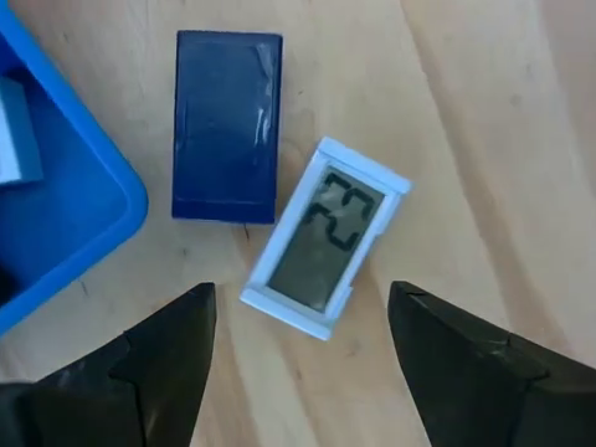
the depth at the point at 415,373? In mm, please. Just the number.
94
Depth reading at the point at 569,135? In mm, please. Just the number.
161
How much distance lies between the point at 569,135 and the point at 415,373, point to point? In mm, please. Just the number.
123
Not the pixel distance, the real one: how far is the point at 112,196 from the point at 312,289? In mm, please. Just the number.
79
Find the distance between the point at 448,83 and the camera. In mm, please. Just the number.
155
